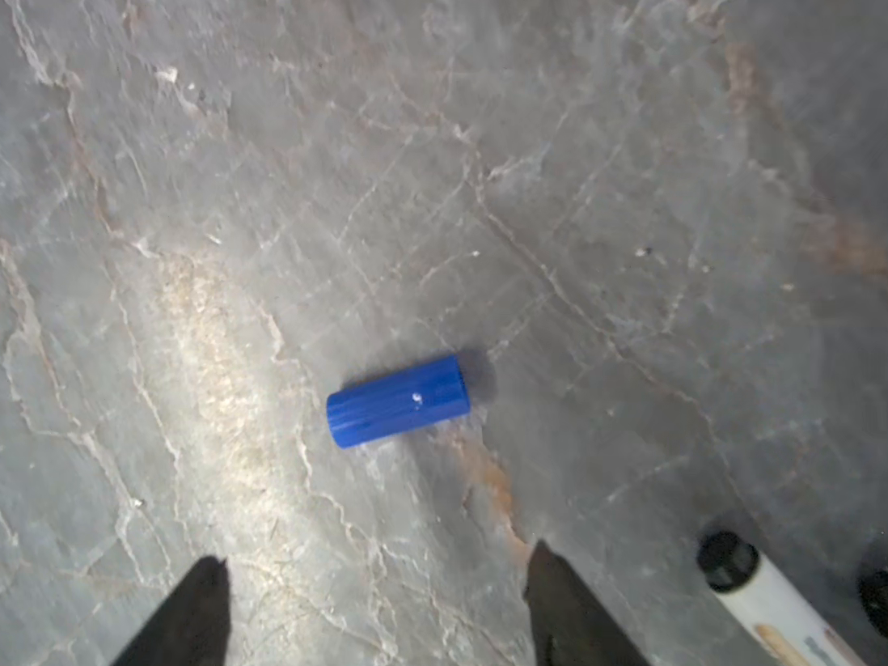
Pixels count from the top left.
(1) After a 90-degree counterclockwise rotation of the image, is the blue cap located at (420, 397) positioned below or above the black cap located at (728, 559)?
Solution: below
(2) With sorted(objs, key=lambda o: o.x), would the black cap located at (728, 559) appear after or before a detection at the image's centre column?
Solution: after
